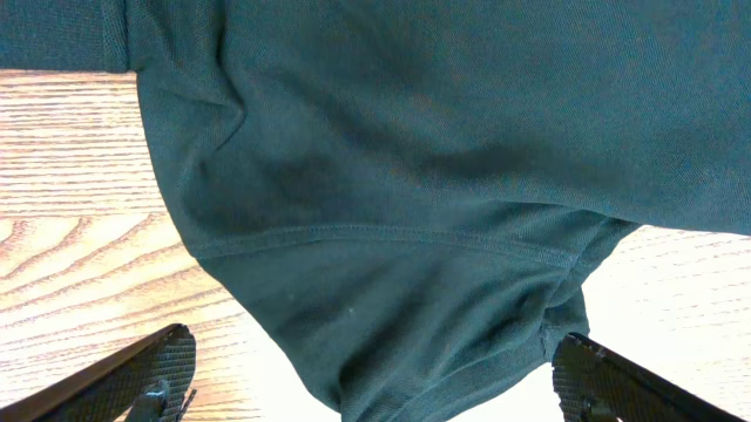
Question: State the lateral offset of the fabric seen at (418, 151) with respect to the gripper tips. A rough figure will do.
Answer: Right by 0.02 m

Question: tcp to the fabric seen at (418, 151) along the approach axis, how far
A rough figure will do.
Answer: 0.10 m

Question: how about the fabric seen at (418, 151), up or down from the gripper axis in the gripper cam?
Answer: Up

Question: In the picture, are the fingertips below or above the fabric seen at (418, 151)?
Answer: Below

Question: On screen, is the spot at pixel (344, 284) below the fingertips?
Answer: No

